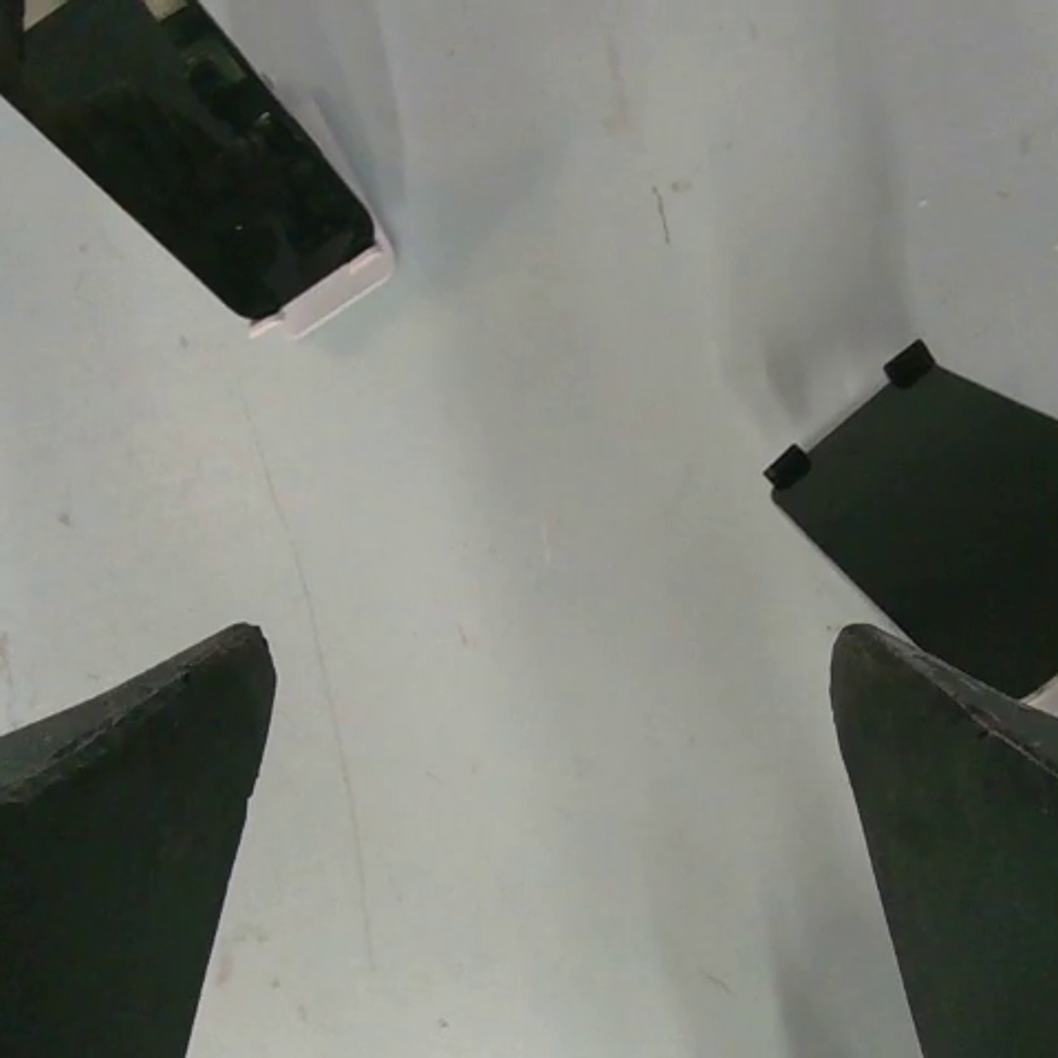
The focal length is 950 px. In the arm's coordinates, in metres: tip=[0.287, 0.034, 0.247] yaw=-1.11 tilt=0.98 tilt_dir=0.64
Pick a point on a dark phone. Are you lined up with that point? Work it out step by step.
Dark phone: pixel (131, 82)
Going straight down, the gripper lands at: (710, 617)
Offset right in the image ≈ -0.175 m
Offset up in the image ≈ 0.184 m
Image right, in the arm's axes = (cos(yaw), sin(yaw)) = (cos(-1.11), sin(-1.11)) = (0.445, -0.896)
Image up, in the arm's axes = (-sin(yaw), cos(yaw)) = (0.896, 0.445)
Move = offset right × image right + offset up × image up = -0.175 × (0.445, -0.896) + 0.184 × (0.896, 0.445) = (0.087, 0.239) m
Target = tip + move = (0.287, 0.034) + (0.087, 0.239) = (0.374, 0.273) m
Length of the move = √(0.087² + 0.239²) = 0.254 m
Lined up (within 0.02 m)? 0.254 ≥ 0.02, so no
